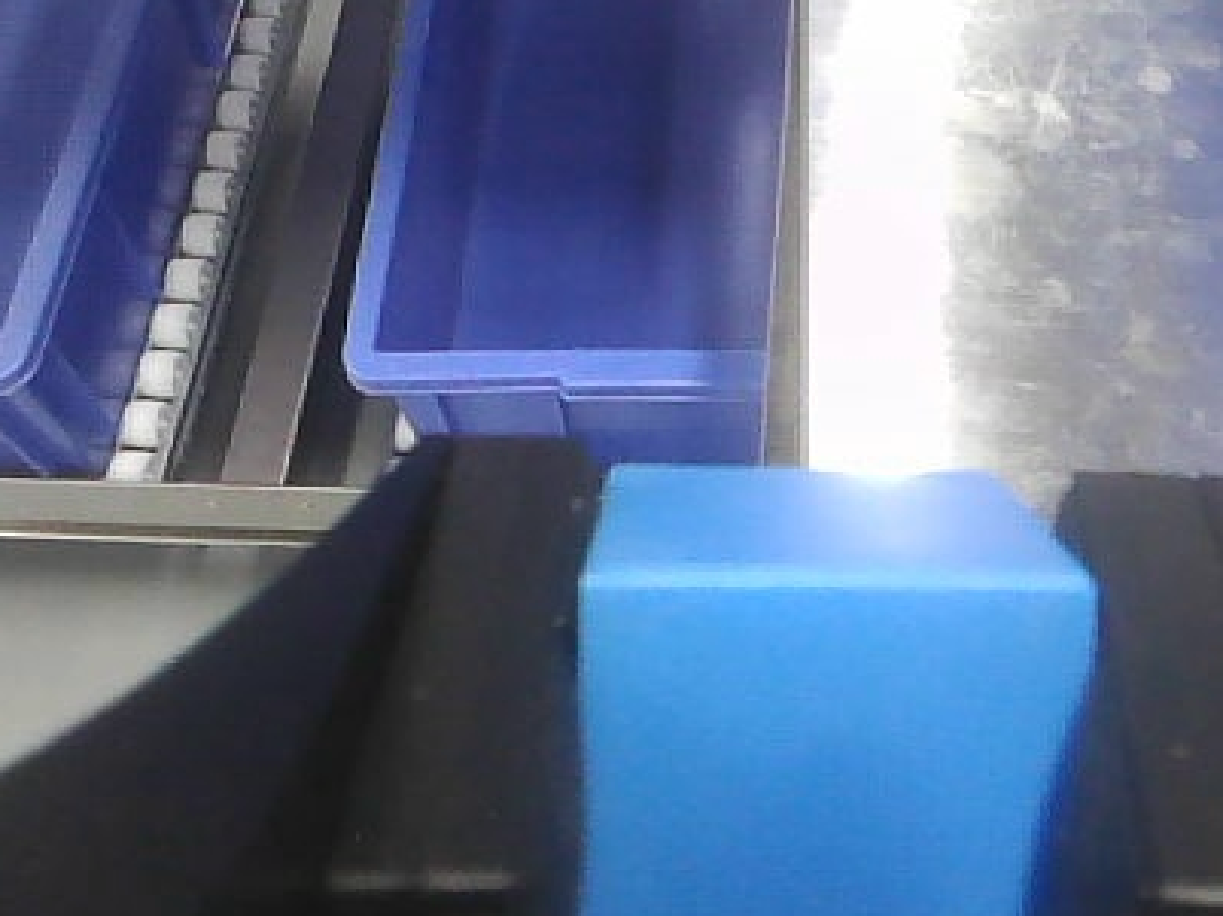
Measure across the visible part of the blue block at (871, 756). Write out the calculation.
Real size ≈ 3.0 cm
Opposite edges: (586, 752), (1066, 760)
Size in pixels = √((1066 - 586)² + (760 - 752)²) = 480 px
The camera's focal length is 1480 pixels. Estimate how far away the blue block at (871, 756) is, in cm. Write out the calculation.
Depth = focal length × real size / size in pixels = 1480 × 3.0 / 480 = 9.2 cm
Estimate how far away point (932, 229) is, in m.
0.34
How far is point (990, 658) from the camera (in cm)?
9.4
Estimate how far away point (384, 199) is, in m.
0.86
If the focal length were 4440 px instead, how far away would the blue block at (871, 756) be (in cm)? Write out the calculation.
Depth = focal length × real size / size in pixels = 4440 × 3.0 / 480 = 27.8 cm
